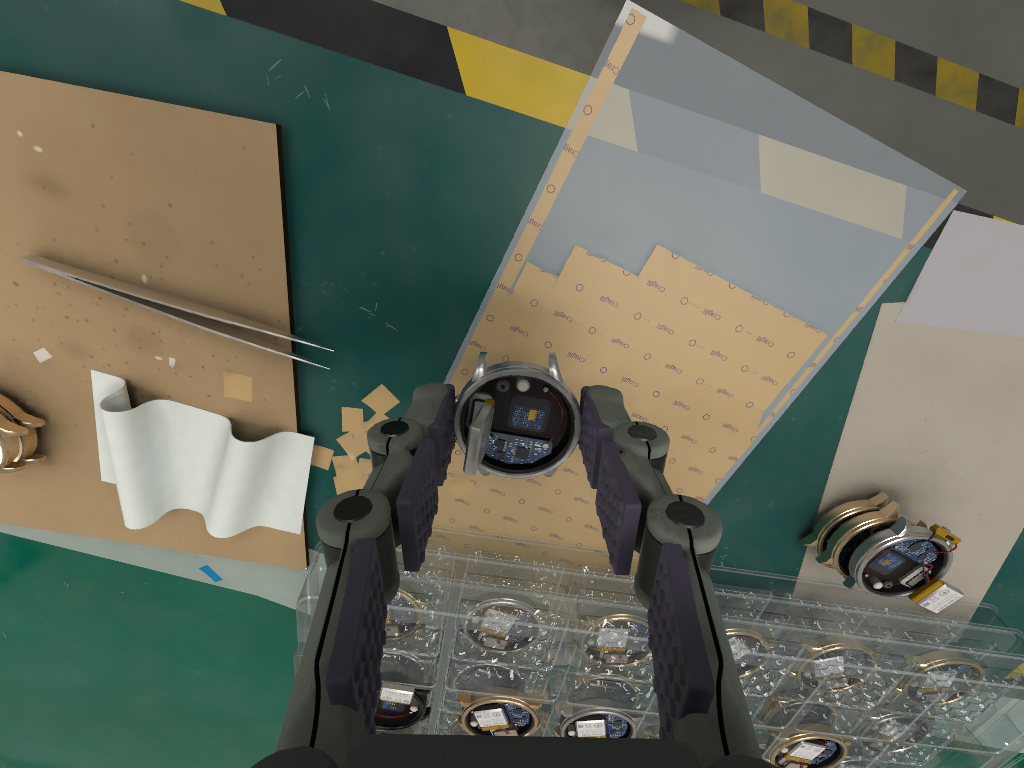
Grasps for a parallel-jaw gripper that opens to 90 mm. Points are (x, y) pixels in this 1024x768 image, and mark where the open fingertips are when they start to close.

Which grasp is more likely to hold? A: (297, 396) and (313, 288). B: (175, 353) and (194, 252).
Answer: B

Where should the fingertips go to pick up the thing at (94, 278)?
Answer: [[184, 337], [188, 274]]

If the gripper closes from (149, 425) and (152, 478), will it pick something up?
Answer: No

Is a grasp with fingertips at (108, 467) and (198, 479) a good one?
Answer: Yes

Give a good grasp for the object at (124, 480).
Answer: [[92, 455], [210, 470]]

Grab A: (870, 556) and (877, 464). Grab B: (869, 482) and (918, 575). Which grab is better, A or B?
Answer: B

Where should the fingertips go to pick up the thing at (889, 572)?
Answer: [[793, 566], [950, 507]]

